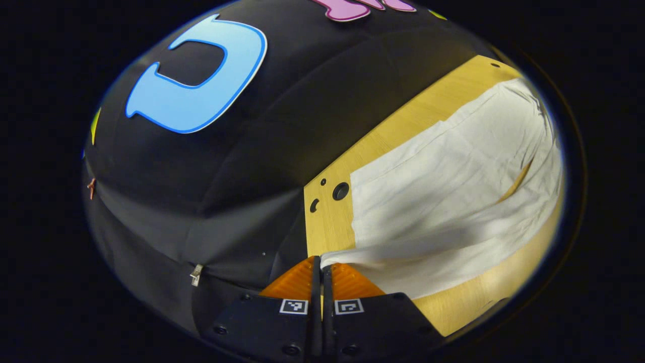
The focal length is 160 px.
Between the wooden table located at (403, 125) and the black cloth wall located at (227, 176), the distance is 51.0 cm.
In camera coordinates, the wooden table located at (403, 125) has a depth of 35.9 cm.
The depth at point (232, 192) is 46.3 cm.
